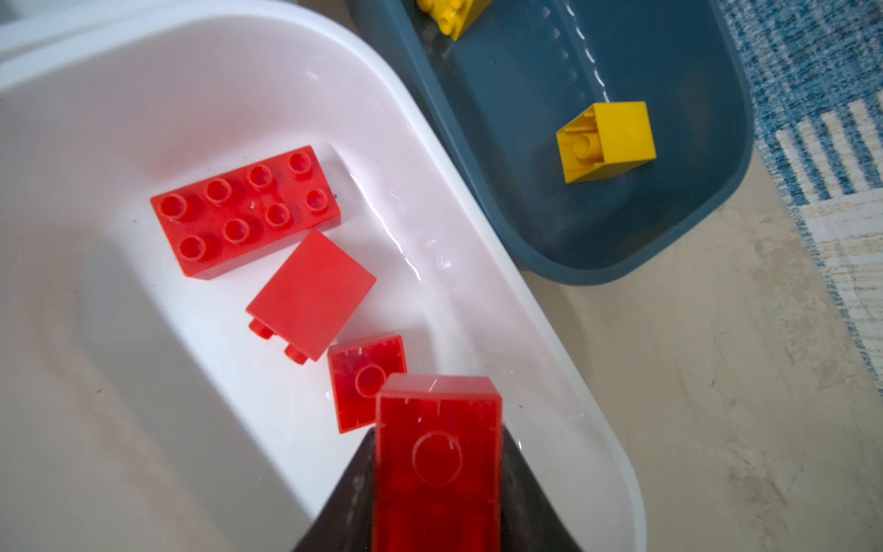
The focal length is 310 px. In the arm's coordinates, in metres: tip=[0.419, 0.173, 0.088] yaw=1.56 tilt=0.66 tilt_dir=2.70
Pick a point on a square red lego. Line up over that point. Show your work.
Square red lego: pixel (311, 296)
Spot straight below the gripper: (432, 448)
Offset right in the picture ≈ -0.038 m
Offset up in the picture ≈ 0.045 m
Picture right, in the arm's axes = (cos(yaw), sin(yaw)) = (cos(1.56), sin(1.56)) = (0.011, 1.000)
Picture up, in the arm's axes = (-sin(yaw), cos(yaw)) = (-1.000, 0.011)
Move = offset right × picture right + offset up × picture up = -0.038 × (0.011, 1.000) + 0.045 × (-1.000, 0.011) = (-0.045, -0.038) m
New position = tip + move = (0.419, 0.173) + (-0.045, -0.038) = (0.374, 0.135) m
Length of the move = √((-0.045)² + (-0.038)²) = 0.059 m
Lined up already (within 0.02 m)? 0.059 ≥ 0.02, so no
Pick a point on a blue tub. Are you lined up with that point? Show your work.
Blue tub: pixel (544, 58)
Spot straight below the gripper: (432, 448)
Offset right in the picture ≈ 0.093 m
Offset up in the picture ≈ 0.188 m
Picture right, in the arm's axes = (cos(yaw), sin(yaw)) = (cos(1.56), sin(1.56)) = (0.011, 1.000)
Picture up, in the arm's axes = (-sin(yaw), cos(yaw)) = (-1.000, 0.011)
Move = offset right × picture right + offset up × picture up = 0.093 × (0.011, 1.000) + 0.188 × (-1.000, 0.011) = (-0.187, 0.095) m
New position = tip + move = (0.419, 0.173) + (-0.187, 0.095) = (0.232, 0.268) m
Length of the move = √((-0.187)² + 0.095²) = 0.210 m
Lined up (within 0.02 m)? 0.210 ≥ 0.02, so no
